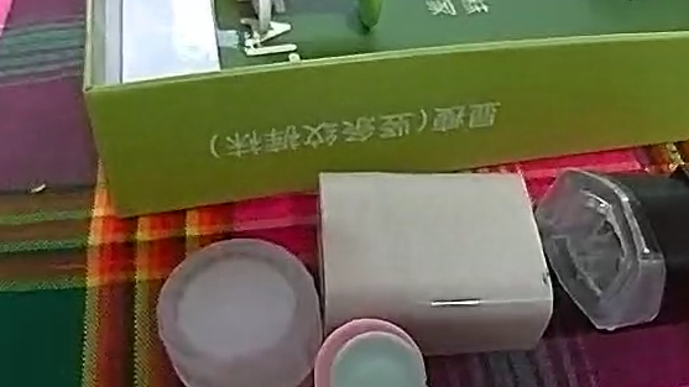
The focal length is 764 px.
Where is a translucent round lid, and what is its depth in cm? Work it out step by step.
Location: (235, 321)
Opposite edges: (161, 339), (322, 315)
Size in the image = sqrt((322 - 161)^2 + (339 - 315)^2) = 163 px
Actual size: about 2.7 cm
Depth = focal length * actual size / size in the image = 764 * 2.7 / 163 = 12.7 cm
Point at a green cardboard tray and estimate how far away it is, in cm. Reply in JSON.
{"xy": [457, 114], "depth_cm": 15.1}
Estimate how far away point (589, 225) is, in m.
0.121
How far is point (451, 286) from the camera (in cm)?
12.5
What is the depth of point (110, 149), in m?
0.140
